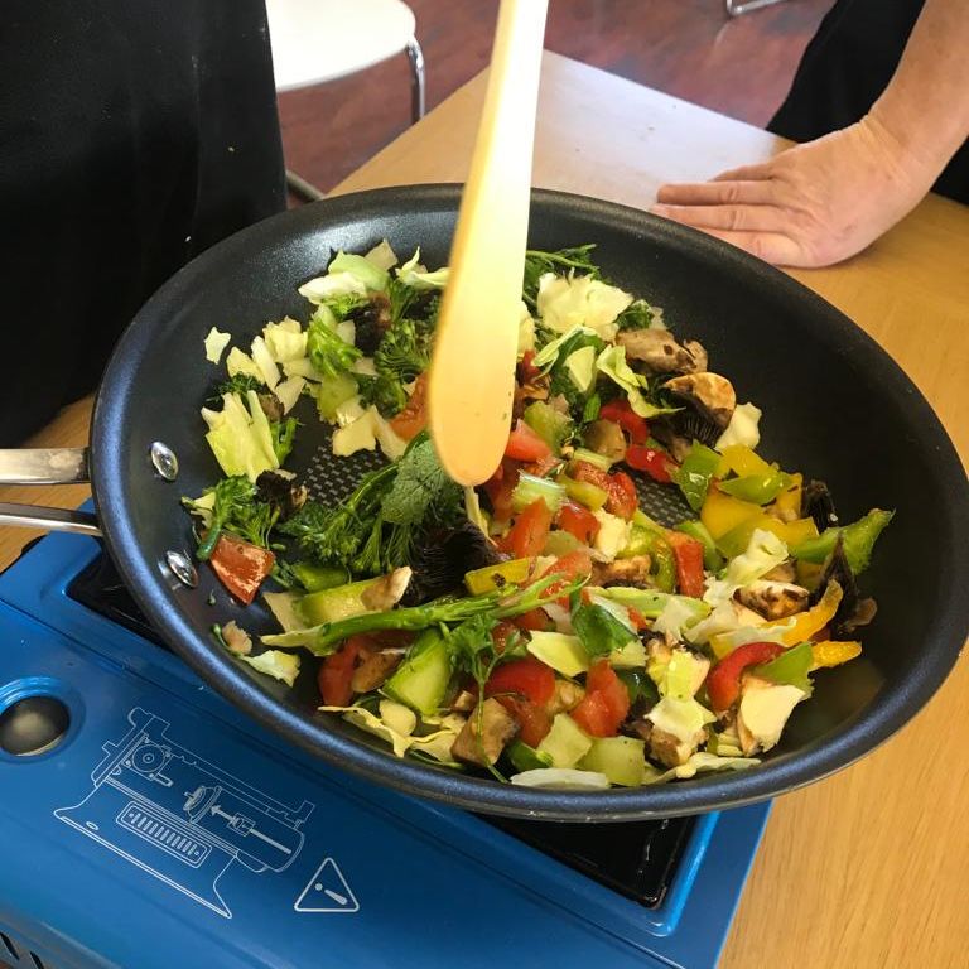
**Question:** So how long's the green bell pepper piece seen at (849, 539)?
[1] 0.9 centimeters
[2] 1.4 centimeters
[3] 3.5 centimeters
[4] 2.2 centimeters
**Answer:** 3

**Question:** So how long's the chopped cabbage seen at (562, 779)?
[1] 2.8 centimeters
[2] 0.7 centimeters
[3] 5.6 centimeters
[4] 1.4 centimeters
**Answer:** 1

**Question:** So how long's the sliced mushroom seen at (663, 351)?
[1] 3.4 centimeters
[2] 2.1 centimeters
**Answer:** 1

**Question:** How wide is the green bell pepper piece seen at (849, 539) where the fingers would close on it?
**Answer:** 1.6 centimeters.

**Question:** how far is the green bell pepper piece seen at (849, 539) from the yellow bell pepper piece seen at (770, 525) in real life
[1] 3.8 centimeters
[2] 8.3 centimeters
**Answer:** 1

